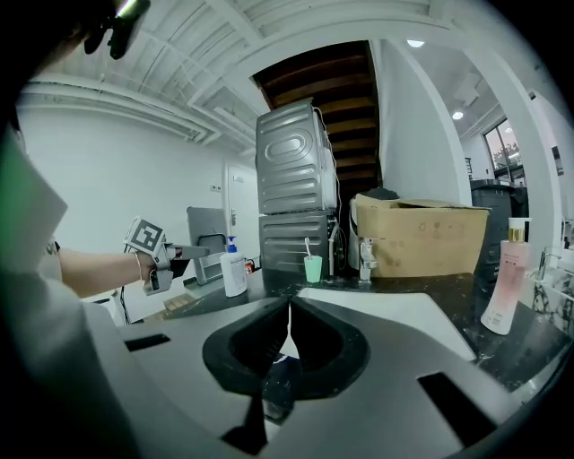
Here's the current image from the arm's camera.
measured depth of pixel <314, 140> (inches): 30.5
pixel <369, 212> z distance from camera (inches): 19.7
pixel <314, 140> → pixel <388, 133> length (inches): 56.0
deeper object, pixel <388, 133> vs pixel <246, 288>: pixel <388, 133>
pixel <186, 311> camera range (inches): 11.8
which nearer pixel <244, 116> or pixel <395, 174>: pixel <395, 174>
